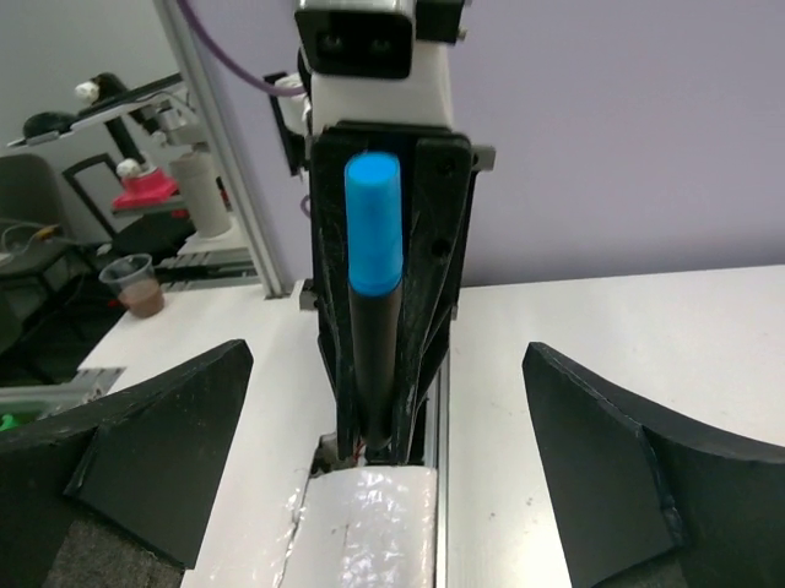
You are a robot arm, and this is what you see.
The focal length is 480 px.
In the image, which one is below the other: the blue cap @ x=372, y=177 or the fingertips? The fingertips.
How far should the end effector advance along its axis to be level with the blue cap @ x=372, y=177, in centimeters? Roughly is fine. About 2 centimeters.
